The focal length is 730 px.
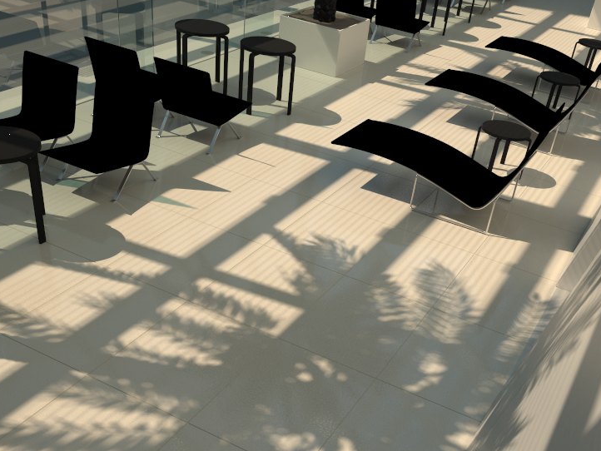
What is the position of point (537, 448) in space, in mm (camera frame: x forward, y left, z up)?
(1983, -679, -629)

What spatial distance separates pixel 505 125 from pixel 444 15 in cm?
773

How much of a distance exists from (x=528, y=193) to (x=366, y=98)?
3118 mm

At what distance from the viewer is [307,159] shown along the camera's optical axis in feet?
27.8

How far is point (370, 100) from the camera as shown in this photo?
34.5 ft

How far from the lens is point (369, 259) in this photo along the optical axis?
660cm

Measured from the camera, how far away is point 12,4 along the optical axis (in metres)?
8.01

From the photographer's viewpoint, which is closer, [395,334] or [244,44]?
[395,334]

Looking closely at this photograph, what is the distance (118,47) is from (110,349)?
4274mm

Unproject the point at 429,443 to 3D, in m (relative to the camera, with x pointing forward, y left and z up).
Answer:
(4.53, -0.84, -1.40)

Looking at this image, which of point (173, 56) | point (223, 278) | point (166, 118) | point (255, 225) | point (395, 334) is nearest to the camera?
point (395, 334)

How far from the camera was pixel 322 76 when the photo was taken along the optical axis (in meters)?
11.2

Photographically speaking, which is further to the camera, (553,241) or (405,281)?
(553,241)

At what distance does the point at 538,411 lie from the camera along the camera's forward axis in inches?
95.3

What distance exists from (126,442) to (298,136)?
5396mm

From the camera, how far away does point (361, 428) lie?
4.60 m

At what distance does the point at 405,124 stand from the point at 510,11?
833 centimetres

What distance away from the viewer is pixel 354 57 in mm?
11625

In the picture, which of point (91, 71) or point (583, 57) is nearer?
point (91, 71)

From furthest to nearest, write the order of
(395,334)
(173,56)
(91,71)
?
1. (173,56)
2. (91,71)
3. (395,334)

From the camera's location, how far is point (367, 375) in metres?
5.11

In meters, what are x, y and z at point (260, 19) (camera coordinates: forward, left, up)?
(11.76, 0.58, 3.03)

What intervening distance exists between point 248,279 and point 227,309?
0.49m
